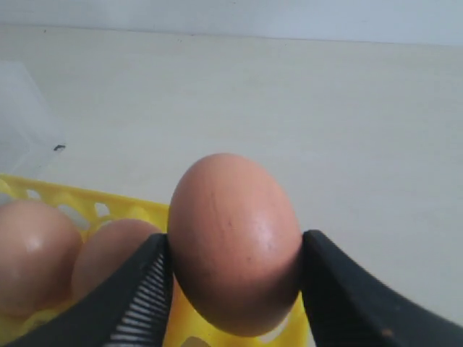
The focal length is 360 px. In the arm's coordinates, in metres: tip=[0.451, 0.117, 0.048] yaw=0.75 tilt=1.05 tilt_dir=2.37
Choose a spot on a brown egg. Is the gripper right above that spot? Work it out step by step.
Brown egg: at (233, 242)
Spot straight below the gripper: (235, 259)
Gap right in the picture ≈ 0.000 m
Gap up in the picture ≈ -0.007 m (measured in the arm's xy plane; from this camera angle, the point appears above the landing spot)
Picture right, in the arm's axes = (cos(yaw), sin(yaw)) = (cos(0.75), sin(0.75)) = (0.732, 0.682)
Picture up, in the arm's axes = (-sin(yaw), cos(yaw)) = (-0.682, 0.732)
Move = gap right × picture right + gap up × picture up = 0.000 × (0.732, 0.682) + (-0.007) × (-0.682, 0.732) = (0.005, -0.005) m
Target = tip + move = (0.451, 0.117) + (0.005, -0.005) = (0.456, 0.112) m
Length of the move = √(0.005² + (-0.005)²) = 0.007 m
Lined up (within 0.02 m)? 0.007 < 0.02, so yes
